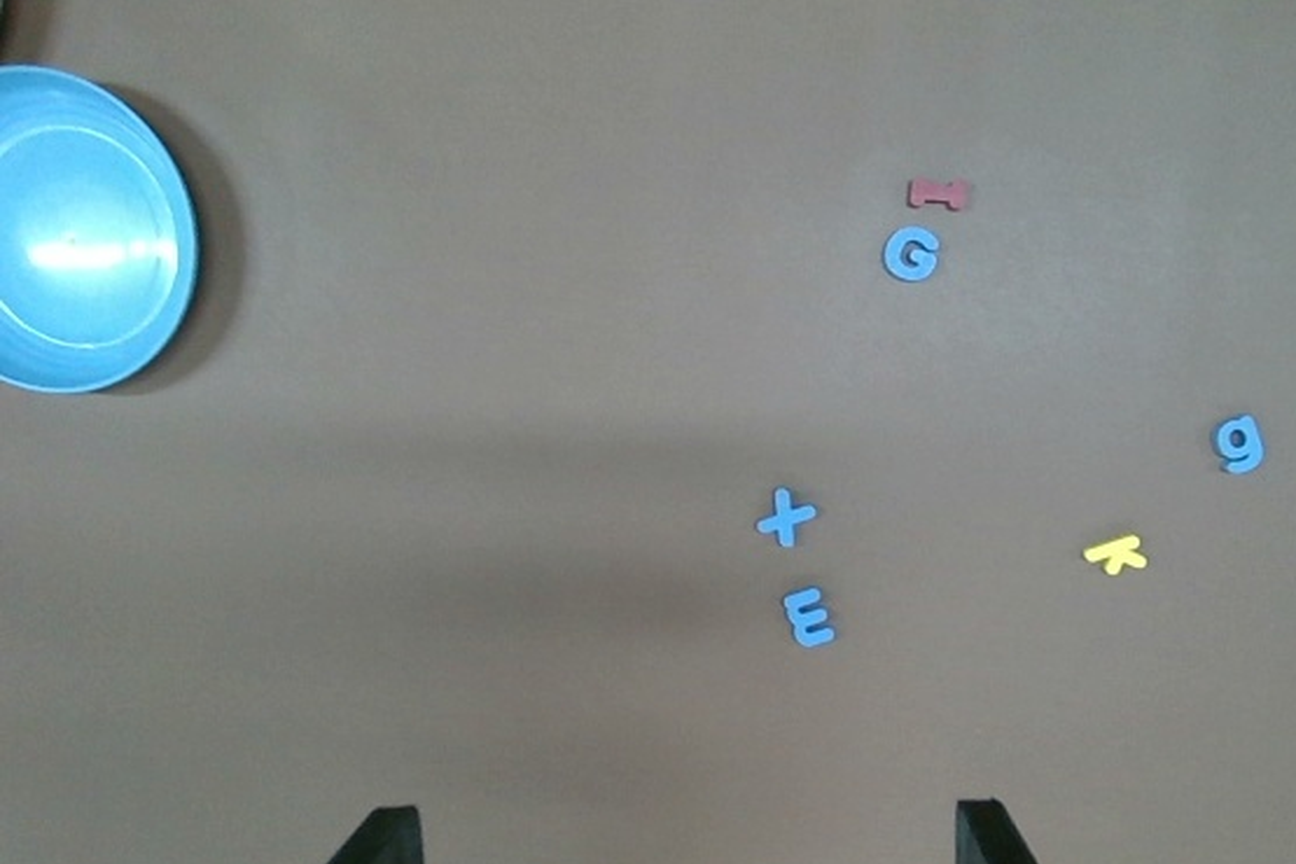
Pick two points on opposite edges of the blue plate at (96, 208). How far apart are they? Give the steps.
Real span ≈ 18.5 cm
Edges: (99, 87), (99, 388)
Span in the image = 388 - 87 = 301 px
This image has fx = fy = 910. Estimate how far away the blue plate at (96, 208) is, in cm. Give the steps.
Distance from the camera = focal length · real span / span in the image = 910 · 18.5 / 301 = 55.9 cm
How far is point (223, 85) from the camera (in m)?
0.562
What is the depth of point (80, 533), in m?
0.618
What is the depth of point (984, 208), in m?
0.540
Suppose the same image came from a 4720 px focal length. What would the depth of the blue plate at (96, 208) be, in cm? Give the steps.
Distance from the camera = focal length · real span / span in the image = 4720 · 18.5 / 301 = 290.1 cm
